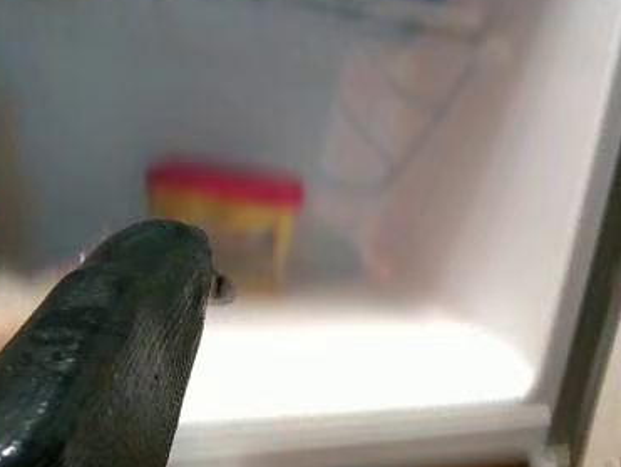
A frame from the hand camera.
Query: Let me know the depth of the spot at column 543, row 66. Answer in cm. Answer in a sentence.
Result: The spot at column 543, row 66 sits 34.6 cm from the camera.
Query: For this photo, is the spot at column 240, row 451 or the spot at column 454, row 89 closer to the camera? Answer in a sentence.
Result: Between the spot at column 240, row 451 and the spot at column 454, row 89, the one that comes first in depth is the spot at column 240, row 451.
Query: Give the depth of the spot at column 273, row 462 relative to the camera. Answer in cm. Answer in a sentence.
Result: Along the camera's viewing axis, the spot at column 273, row 462 is 31.2 cm out.
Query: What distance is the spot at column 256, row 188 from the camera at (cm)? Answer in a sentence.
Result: The range from the camera to the spot at column 256, row 188 is 43.5 cm.
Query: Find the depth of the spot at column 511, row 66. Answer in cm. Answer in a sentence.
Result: The spot at column 511, row 66 sits 36.8 cm from the camera.
